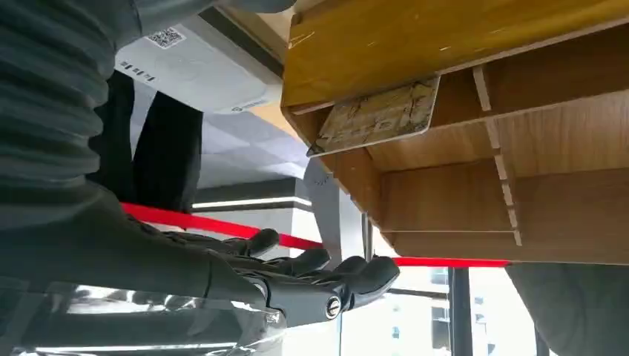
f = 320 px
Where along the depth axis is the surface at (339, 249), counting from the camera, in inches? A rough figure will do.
That's 51 inches.
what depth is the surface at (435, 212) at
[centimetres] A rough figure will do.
It's roughly 24 centimetres from the lens.
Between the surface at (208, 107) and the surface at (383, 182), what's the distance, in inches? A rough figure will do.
About 6 inches apart.
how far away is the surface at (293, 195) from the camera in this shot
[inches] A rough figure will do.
136 inches, roughly.
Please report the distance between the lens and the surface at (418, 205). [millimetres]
The depth is 252 millimetres.
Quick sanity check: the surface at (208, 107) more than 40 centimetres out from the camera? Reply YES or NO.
NO
